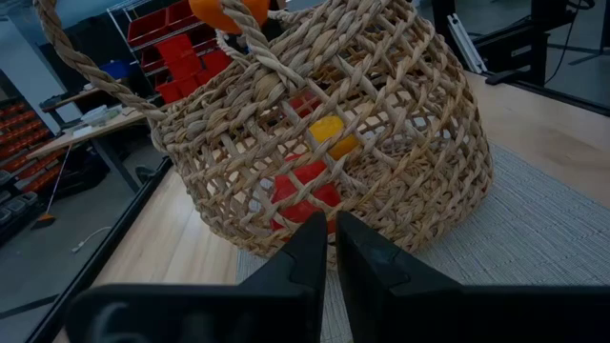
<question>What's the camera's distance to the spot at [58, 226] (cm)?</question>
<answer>299.9 cm</answer>
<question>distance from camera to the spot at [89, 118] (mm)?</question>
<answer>2445 mm</answer>
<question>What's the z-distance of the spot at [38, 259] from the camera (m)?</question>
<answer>2.503 m</answer>
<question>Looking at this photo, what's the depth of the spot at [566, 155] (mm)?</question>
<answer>343 mm</answer>
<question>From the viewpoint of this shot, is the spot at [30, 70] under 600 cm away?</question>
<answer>yep</answer>
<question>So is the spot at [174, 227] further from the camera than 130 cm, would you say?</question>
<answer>nope</answer>
